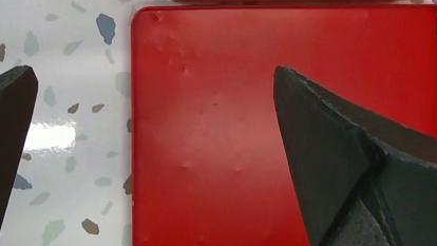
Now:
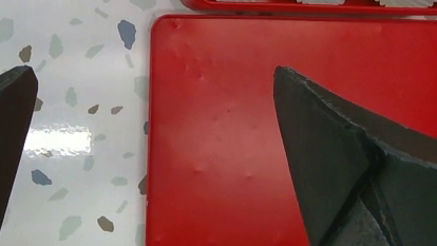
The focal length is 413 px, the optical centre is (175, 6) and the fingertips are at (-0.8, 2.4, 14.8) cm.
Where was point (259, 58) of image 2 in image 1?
[244, 49]
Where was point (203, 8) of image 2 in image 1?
out of view
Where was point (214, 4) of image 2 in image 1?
out of view
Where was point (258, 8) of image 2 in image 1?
out of view
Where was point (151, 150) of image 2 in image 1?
[136, 148]
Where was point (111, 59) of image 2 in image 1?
[90, 55]
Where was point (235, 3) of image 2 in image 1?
out of view
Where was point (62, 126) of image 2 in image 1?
[41, 127]
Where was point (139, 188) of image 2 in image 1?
[124, 188]
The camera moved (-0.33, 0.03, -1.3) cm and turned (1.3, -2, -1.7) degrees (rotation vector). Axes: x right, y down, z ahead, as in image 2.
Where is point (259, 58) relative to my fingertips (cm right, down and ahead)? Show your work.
Same point in image 1: (244, 49)
Lens distortion: small
Without the rotation = (244, 49) rotated by (-1.3, 2, 1.7) degrees = (258, 61)
Shift in y = 61 - 58 = 3 px, too small to triangulate
Depth ≈ 31.3 cm
Right of the camera = (x - centre x) * depth / focal length = (259 - 175) * 31.3 / 413 = 6.4 cm
Down from the camera = (y - centre y) * depth / focal length = (58 - 6) * 31.3 / 413 = 3.9 cm
Offset = (right, down, depth) - fingertips = (6.4, 3.9, 31.3) - (-0.8, 2.4, 14.8) = (7.2, 1.5, 16.5) cm
Between the fingers? no
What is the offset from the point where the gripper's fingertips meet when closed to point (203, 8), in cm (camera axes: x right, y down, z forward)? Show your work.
Same point in image 1: out of view, so can't triangulate
Depth ≈ 28.5 cm
Right of the camera = (x - centre x) * depth / focal length = (203 - 175) * 28.5 / 413 = 1.9 cm
Down from the camera = (y - centre y) * depth / focal length = (8 - 6) * 28.5 / 413 = 0.1 cm
Offset = (right, down, depth) - fingertips = (1.9, 0.1, 28.5) - (-0.8, 2.4, 14.8) = (2.7, -2.3, 13.7) cm
Between the fingers? no
